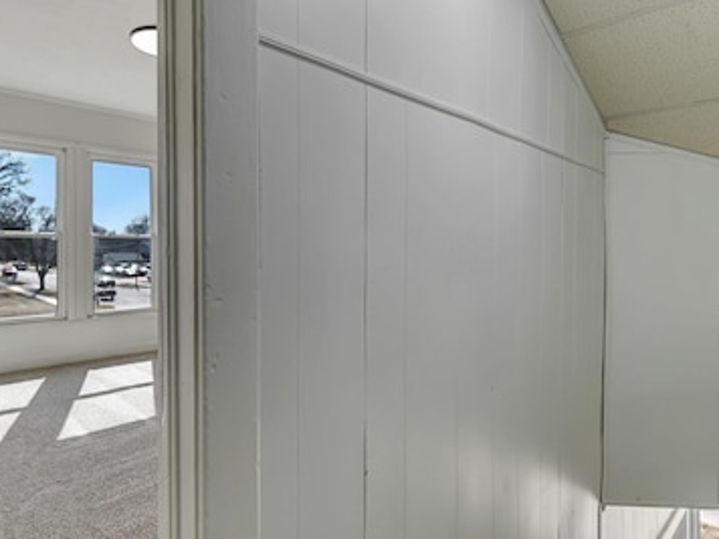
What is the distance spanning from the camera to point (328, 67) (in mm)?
1165

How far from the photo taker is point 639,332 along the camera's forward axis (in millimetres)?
2655

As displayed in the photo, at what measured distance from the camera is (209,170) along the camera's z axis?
92 centimetres

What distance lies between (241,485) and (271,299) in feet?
1.13

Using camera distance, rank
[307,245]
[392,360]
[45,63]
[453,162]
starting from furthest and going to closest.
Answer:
[45,63] > [453,162] > [392,360] > [307,245]

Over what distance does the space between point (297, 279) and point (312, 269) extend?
1.8 inches

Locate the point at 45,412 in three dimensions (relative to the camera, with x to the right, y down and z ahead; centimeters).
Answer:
(-217, 99, 356)

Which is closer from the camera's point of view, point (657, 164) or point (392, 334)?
point (392, 334)

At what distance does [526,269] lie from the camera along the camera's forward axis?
195 centimetres

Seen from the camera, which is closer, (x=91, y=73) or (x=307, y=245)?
(x=307, y=245)

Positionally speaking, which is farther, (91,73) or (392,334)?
(91,73)

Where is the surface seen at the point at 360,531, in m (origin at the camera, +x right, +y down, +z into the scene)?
(0.00, 0.61, 1.22)

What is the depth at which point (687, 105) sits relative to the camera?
7.68 feet

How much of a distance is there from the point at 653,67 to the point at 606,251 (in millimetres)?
840

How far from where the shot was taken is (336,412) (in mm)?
1172

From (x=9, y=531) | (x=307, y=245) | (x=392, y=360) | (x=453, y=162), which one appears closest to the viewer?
(x=307, y=245)

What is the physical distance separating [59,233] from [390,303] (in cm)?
442

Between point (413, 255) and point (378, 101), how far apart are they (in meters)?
0.39

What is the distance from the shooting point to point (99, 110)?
4.95 meters

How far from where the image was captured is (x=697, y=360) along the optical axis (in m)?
2.61

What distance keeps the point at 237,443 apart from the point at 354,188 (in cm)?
60

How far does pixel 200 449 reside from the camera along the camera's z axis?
2.96ft

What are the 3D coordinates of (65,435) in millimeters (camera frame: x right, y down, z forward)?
(-1817, 1024, 3191)
